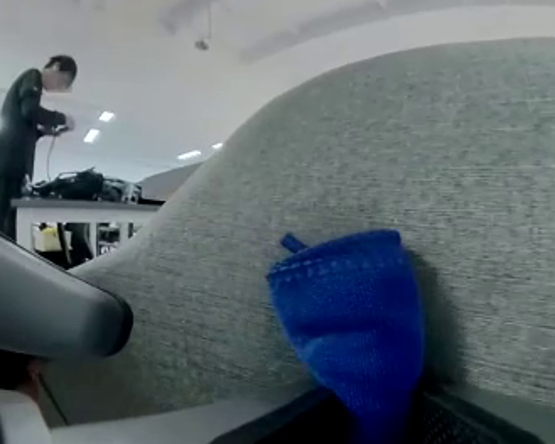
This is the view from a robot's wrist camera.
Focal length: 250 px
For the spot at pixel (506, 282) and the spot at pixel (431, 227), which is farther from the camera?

the spot at pixel (431, 227)

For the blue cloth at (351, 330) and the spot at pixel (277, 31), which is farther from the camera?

the spot at pixel (277, 31)

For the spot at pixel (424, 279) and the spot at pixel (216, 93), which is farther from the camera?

the spot at pixel (216, 93)

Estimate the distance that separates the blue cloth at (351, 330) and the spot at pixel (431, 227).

1.8 in

